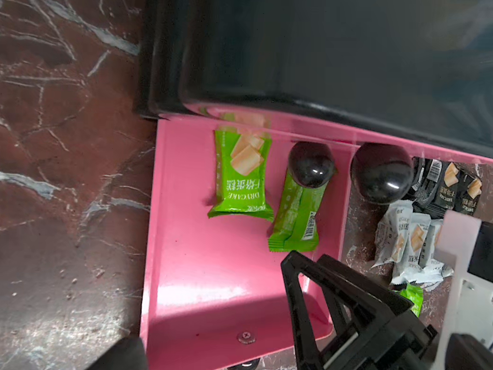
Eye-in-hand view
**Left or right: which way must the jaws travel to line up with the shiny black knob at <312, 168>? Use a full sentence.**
To grasp the shiny black knob at <312, 168>, the jaws have to slide right.

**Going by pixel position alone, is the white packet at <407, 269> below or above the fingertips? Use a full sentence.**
In the image, the white packet at <407, 269> is above the fingertips.

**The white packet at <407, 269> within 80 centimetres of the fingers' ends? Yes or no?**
yes

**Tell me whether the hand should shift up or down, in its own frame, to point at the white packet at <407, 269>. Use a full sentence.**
In the tool frame, pointing straight at the white packet at <407, 269> requires the gripper to move down.

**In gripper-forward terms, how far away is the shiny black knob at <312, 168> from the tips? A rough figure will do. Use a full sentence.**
Ignoring sideways offset, the shiny black knob at <312, 168> is ahead of the fingertips along the approach axis by 12 centimetres.

